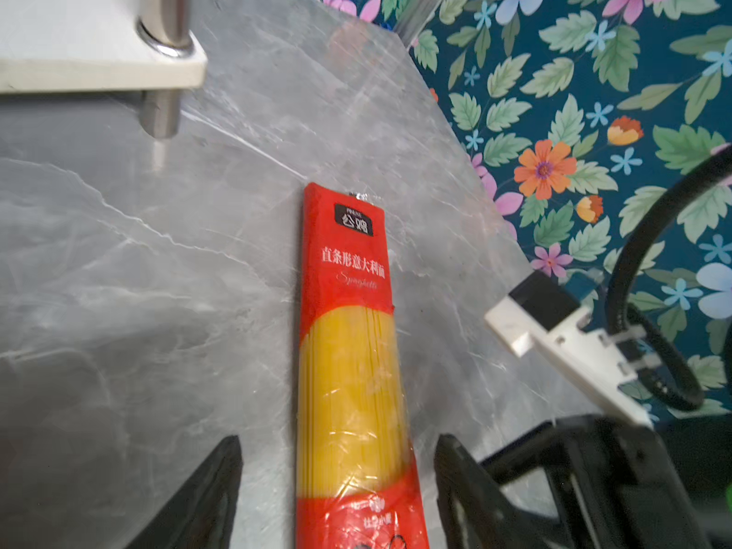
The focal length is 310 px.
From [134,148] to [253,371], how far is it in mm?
168

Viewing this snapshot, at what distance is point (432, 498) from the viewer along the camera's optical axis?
0.776ft

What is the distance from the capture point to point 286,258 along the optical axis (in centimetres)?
24.3

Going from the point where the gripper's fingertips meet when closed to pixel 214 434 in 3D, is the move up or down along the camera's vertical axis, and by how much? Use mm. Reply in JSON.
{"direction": "down", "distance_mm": 34}

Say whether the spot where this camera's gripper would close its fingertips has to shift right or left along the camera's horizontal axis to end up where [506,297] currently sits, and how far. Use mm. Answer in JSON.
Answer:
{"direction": "right", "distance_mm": 95}

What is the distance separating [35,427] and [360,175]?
0.310 metres

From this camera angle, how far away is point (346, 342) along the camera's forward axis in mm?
205

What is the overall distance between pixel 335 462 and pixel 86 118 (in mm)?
264

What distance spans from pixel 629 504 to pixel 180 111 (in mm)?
347

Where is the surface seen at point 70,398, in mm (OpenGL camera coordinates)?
(-144, -56, -137)

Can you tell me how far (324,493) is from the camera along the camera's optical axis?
0.550ft

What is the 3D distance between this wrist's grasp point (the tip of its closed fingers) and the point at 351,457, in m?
0.100

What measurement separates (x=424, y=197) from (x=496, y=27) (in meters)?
0.355

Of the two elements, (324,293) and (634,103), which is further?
(634,103)

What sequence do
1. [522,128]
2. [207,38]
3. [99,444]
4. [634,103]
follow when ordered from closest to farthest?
[99,444] < [207,38] < [634,103] < [522,128]

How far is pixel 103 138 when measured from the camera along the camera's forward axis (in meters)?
0.195

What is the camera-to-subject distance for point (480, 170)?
61.0 centimetres

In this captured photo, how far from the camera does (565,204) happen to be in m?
0.527

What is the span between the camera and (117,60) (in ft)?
0.501

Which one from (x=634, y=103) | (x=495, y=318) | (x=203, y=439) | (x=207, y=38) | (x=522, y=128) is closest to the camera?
(x=203, y=439)

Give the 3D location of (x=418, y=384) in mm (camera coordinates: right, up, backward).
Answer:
(44, -89, -269)

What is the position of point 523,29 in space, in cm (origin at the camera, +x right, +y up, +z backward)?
(24.9, 36.5, -51.5)

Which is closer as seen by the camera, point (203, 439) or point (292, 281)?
point (203, 439)

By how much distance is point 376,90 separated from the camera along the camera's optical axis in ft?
1.482

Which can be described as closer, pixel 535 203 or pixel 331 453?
pixel 331 453

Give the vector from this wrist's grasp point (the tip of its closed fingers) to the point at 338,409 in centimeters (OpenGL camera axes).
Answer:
(-0.9, -2.6, -9.4)

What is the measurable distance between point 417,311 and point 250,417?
0.585 feet
